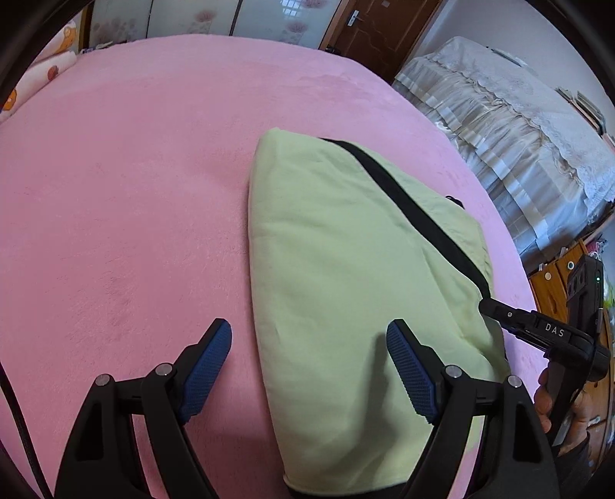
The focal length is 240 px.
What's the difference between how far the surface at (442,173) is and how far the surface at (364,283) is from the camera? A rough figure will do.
The gap is 9 inches.
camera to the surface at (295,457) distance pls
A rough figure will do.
Its depth is about 4 inches.
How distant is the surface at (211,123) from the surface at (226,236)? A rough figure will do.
The distance is about 7 inches.
